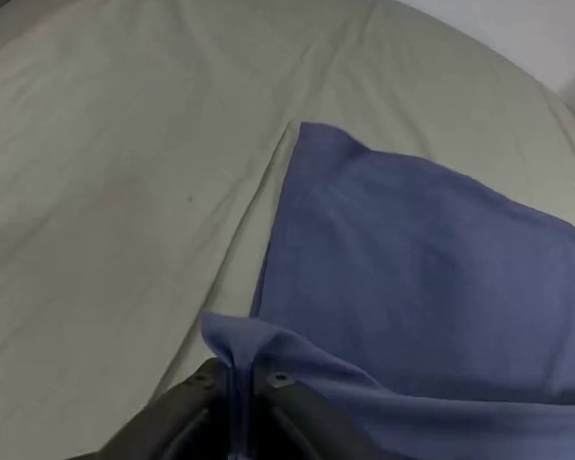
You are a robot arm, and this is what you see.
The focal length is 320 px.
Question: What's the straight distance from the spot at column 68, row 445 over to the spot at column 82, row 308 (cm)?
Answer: 7 cm.

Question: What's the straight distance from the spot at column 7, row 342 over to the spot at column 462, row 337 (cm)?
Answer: 27 cm.

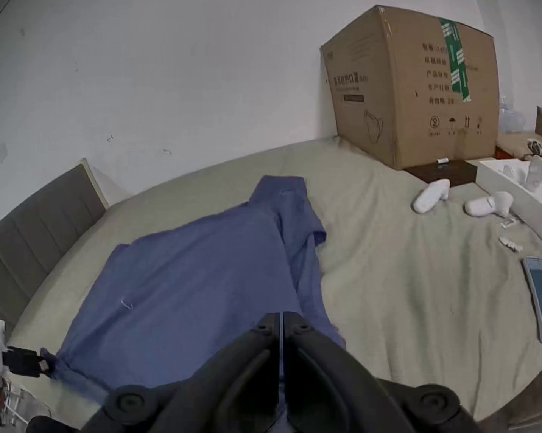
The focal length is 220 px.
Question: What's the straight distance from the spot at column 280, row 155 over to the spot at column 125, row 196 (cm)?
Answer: 102 cm.

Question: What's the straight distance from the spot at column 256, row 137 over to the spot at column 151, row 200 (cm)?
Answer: 61 cm.

